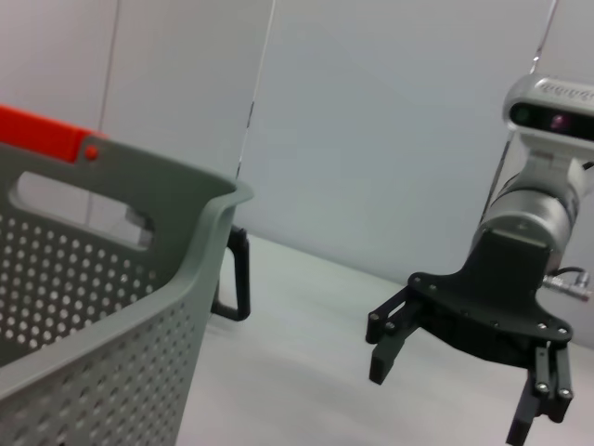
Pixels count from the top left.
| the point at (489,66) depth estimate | 789 mm. |
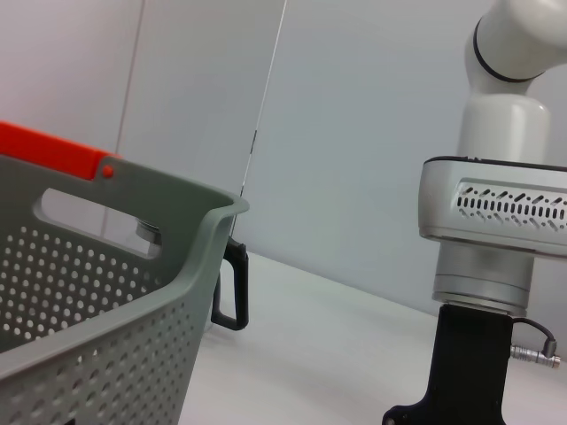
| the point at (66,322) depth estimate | 413 mm. |
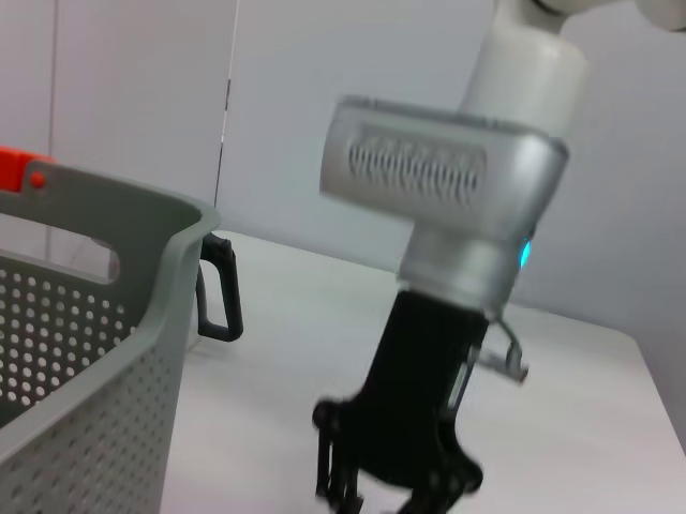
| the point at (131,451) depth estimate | 299 mm. |
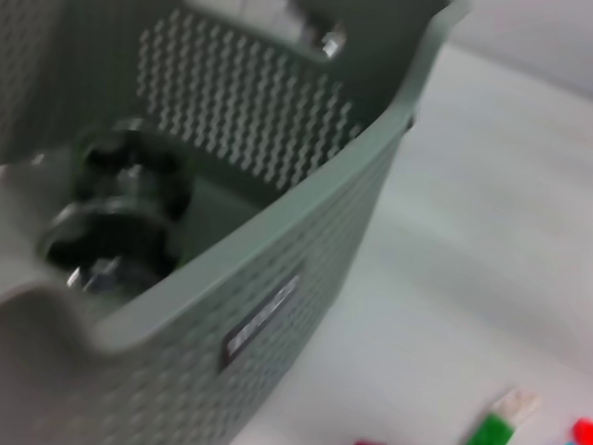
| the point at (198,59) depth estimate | 408 mm. |
